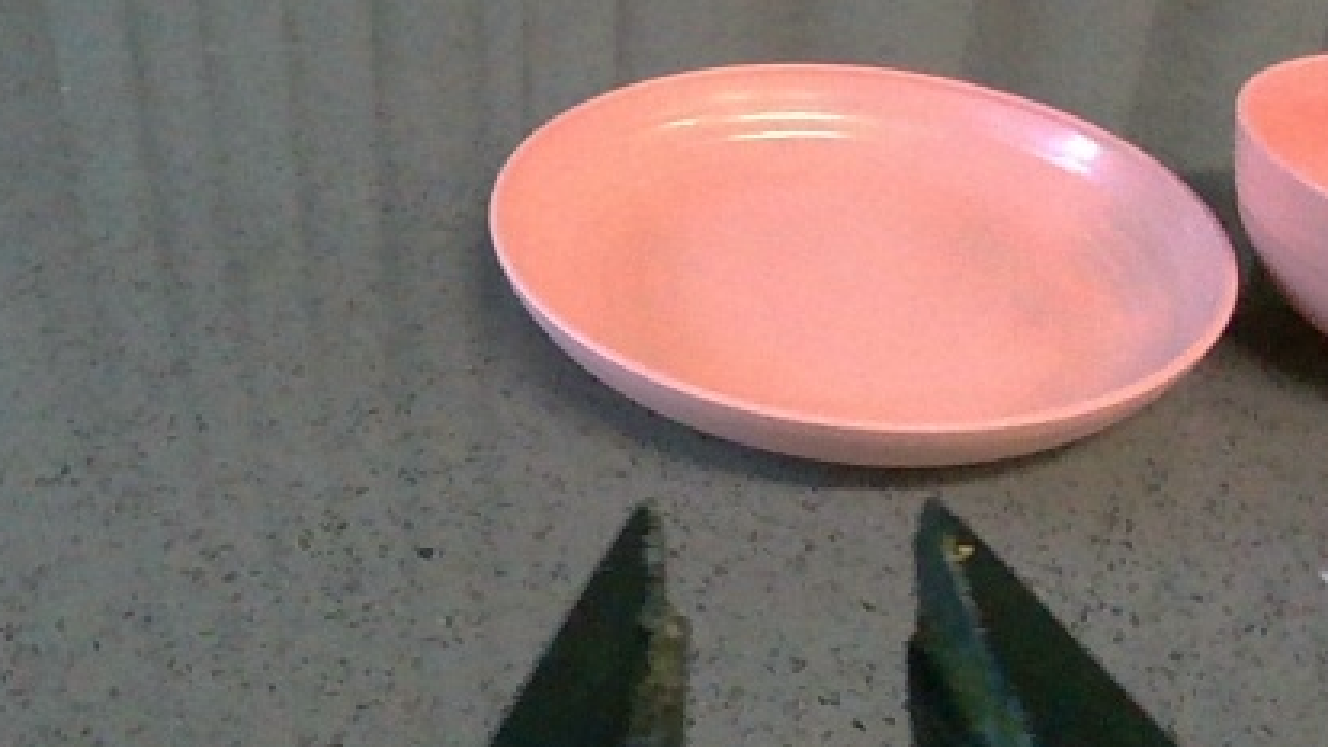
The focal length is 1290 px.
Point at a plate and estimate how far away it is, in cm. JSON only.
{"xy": [854, 264], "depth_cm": 36.5}
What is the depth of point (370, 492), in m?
0.283
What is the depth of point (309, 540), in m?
0.270
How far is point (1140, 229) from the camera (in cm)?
36.0
